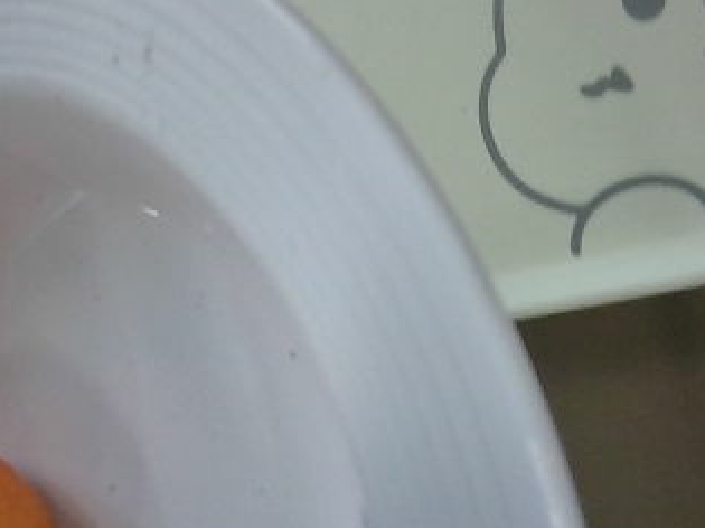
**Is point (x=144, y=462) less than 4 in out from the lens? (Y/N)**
N.

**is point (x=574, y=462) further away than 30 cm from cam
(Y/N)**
N.

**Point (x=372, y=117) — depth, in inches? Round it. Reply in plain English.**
The range from the camera to point (x=372, y=117) is 4 in.

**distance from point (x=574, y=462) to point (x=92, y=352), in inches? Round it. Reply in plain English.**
The actual distance between point (x=574, y=462) and point (x=92, y=352) is close to 4 in.

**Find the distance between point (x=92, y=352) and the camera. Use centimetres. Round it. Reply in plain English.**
Measured from the camera, point (x=92, y=352) is 19 cm away.

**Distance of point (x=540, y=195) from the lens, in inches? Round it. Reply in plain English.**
Point (x=540, y=195) sits 9 in from the camera.

